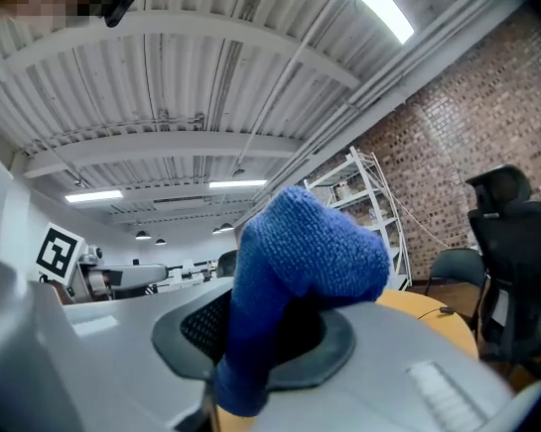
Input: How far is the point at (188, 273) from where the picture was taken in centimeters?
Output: 245 centimeters
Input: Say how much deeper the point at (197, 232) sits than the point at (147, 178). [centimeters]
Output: 168 centimeters
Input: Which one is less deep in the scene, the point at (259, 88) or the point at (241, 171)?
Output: The point at (259, 88)
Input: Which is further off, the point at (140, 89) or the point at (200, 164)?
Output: The point at (200, 164)
